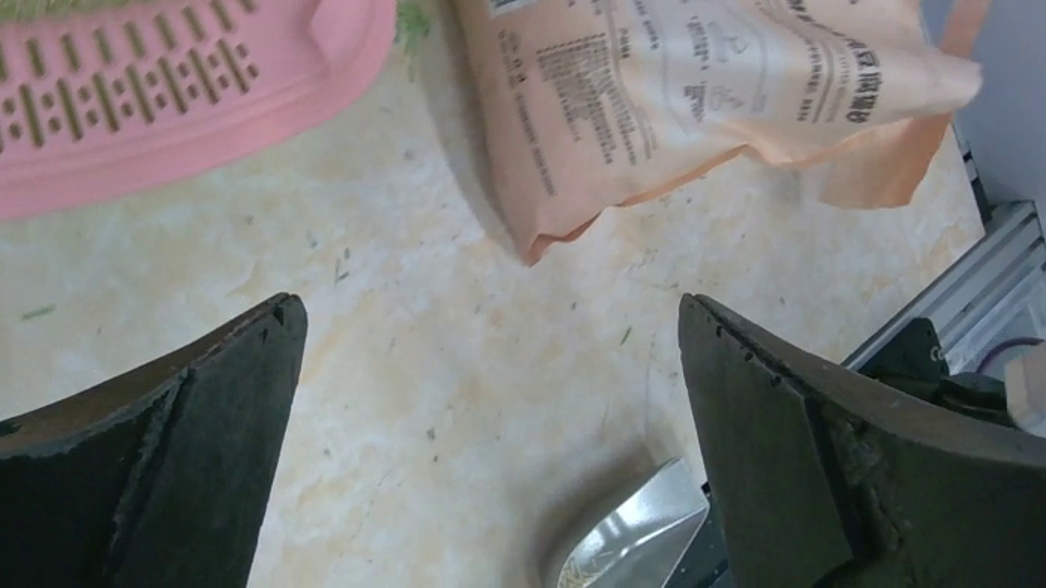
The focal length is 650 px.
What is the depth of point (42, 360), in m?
0.327
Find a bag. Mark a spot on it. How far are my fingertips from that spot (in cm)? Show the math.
Where the fingertips would meet: pixel (490, 312), depth ≈ 14.9 cm
Bag: pixel (688, 2), depth ≈ 34.8 cm
Ahead = object depth - fingertip depth = 34.8 - 14.9 = 19.9 cm
Right of the fingertips ≈ 10.7 cm
Down from the fingertips ≈ -14.1 cm
Straight-line distance = sqrt(ahead^2 + right^2 + down^2) = sqrt(19.9^2 + 10.7^2 + (-14.1)^2) = 26.6 cm
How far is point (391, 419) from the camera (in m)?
0.403
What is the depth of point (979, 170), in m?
0.713
